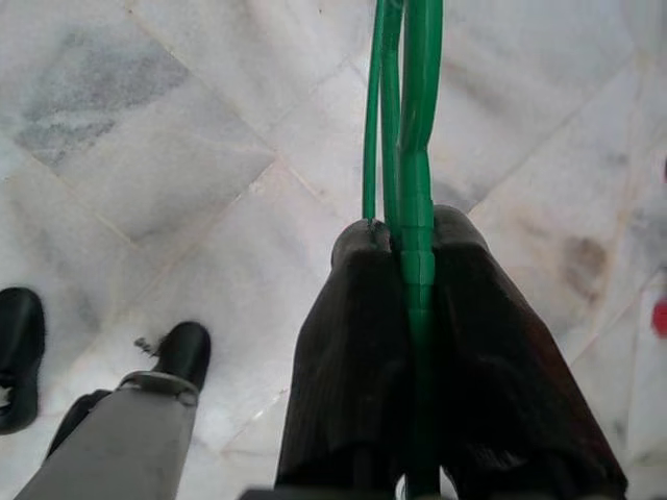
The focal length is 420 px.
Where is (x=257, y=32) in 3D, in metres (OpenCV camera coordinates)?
(-0.119, -0.328, 0.650)

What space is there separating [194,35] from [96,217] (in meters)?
0.308

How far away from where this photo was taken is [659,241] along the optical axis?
2.516 ft

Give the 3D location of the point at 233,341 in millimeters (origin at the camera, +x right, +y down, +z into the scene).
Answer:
(-150, 145, 625)

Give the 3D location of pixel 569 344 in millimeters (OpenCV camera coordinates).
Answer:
(407, 174, 724)

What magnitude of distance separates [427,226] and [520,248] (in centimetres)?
70.5

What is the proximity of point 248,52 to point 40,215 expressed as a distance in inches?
15.19

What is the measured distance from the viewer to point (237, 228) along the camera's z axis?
63.4 centimetres

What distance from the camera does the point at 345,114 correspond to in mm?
667

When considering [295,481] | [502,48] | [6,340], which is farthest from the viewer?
[502,48]

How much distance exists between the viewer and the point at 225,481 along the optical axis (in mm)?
614

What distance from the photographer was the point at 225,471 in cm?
61.4

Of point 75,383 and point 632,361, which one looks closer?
point 75,383

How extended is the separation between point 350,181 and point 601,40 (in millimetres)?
575

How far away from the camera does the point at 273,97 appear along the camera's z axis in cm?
65.0

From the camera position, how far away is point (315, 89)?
661mm

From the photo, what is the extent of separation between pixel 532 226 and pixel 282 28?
0.524 metres

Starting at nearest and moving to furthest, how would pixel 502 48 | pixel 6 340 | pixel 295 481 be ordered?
pixel 295 481
pixel 6 340
pixel 502 48

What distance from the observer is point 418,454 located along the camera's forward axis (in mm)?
69

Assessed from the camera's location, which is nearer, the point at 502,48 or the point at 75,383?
the point at 75,383

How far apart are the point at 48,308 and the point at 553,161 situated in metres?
0.836

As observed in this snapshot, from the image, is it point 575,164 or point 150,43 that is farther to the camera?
point 575,164

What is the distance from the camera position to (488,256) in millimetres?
71
